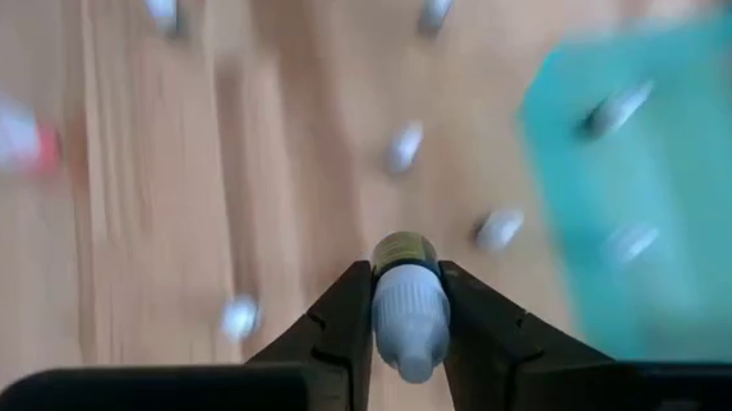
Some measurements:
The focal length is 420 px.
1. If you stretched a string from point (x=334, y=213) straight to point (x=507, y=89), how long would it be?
15.5cm
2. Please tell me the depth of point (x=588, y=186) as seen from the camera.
29.3cm
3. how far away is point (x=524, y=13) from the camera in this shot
31.3cm
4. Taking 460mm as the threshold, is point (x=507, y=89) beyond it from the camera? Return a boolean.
false
